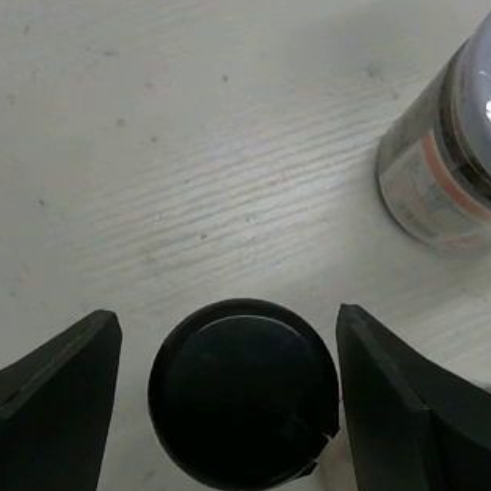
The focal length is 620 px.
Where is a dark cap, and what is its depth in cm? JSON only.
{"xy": [242, 392], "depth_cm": 12.7}
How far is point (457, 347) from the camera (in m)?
0.237
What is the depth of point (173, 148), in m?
0.243
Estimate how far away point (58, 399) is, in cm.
10.2
